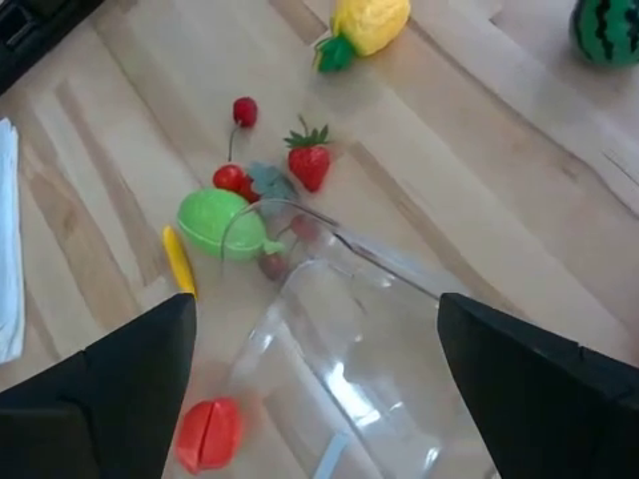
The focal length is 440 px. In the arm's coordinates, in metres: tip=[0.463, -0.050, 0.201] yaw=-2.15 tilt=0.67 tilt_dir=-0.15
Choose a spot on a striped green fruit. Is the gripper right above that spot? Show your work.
Striped green fruit: at (623, 31)
Spot straight below the gripper: (397, 334)
Gap right in the image ≈ 0.145 m
Gap up in the image ≈ 0.173 m
Image right, in the arm's axes = (cos(yaw), sin(yaw)) = (cos(-2.15), sin(-2.15)) = (-0.547, -0.837)
Image up, in the arm's axes = (-sin(yaw), cos(yaw)) = (0.837, -0.547)
Move = gap right × image right + gap up × image up = 0.145 × (-0.547, -0.837) + 0.173 × (0.837, -0.547) = (0.065, -0.216) m
Goal = tip + move = (0.463, -0.050) + (0.065, -0.216) = (0.528, -0.266) m
Length of the move = √(0.065² + (-0.216)²) = 0.226 m
Lined up (within 0.02 m)? 0.226 ≥ 0.02, so no
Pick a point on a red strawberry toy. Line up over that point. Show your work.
Red strawberry toy: at (309, 159)
Spot straight below the gripper: (397, 334)
Gap right in the image ≈ -0.052 m
Gap up in the image ≈ 0.124 m
Image right, in the arm's axes = (cos(yaw), sin(yaw)) = (cos(-2.15), sin(-2.15)) = (-0.547, -0.837)
Image up, in the arm's axes = (-sin(yaw), cos(yaw)) = (0.837, -0.547)
Move = gap right × image right + gap up × image up = -0.052 × (-0.547, -0.837) + 0.124 × (0.837, -0.547) = (0.132, -0.024) m
Goal = tip + move = (0.463, -0.050) + (0.132, -0.024) = (0.595, -0.074) m
Length of the move = √(0.132² + (-0.024)²) = 0.134 m
Lined up to begin with (within 0.02 m)? 0.134 ≥ 0.02, so no
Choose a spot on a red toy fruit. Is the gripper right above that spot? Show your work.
Red toy fruit: at (208, 438)
Spot straight below the gripper: (397, 334)
Gap right in the image ≈ -0.117 m
Gap up in the image ≈ -0.064 m
Image right, in the arm's axes = (cos(yaw), sin(yaw)) = (cos(-2.15), sin(-2.15)) = (-0.547, -0.837)
Image up, in the arm's axes = (-sin(yaw), cos(yaw)) = (0.837, -0.547)
Move = gap right × image right + gap up × image up = -0.117 × (-0.547, -0.837) + (-0.064) × (0.837, -0.547) = (0.010, 0.133) m
Goal = tip + move = (0.463, -0.050) + (0.010, 0.133) = (0.473, 0.083) m
Length of the move = √(0.010² + 0.133²) = 0.133 m
Lined up (within 0.02 m)? 0.133 ≥ 0.02, so no
